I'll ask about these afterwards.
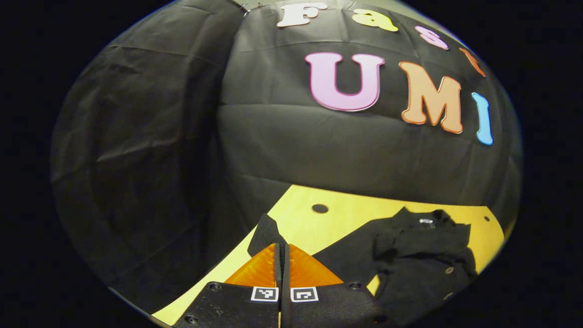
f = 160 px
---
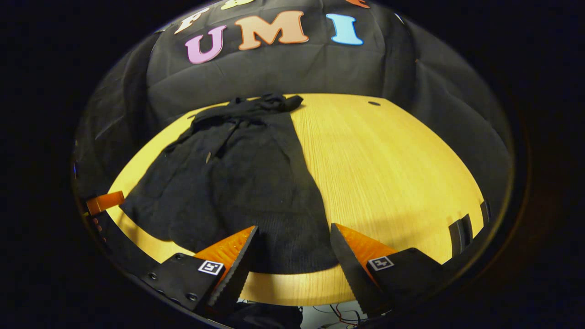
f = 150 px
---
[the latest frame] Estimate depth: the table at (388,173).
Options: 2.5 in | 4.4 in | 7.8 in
7.8 in
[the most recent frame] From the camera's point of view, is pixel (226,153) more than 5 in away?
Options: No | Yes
Yes
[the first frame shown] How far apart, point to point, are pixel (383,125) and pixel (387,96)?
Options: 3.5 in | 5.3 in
5.3 in
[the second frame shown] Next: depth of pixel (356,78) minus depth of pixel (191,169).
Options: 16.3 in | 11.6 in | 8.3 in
11.6 in
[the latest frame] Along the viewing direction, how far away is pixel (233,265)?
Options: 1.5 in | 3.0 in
3.0 in
